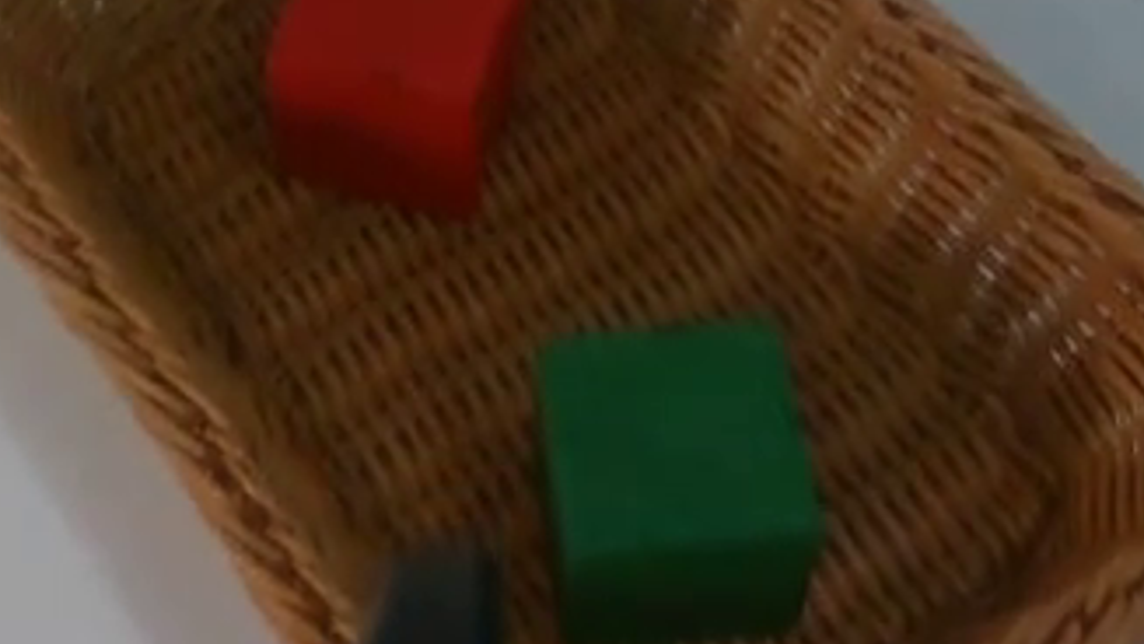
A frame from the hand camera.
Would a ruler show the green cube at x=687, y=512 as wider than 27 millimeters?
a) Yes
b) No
a)
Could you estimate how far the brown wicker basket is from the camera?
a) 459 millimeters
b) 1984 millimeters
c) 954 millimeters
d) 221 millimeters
a)
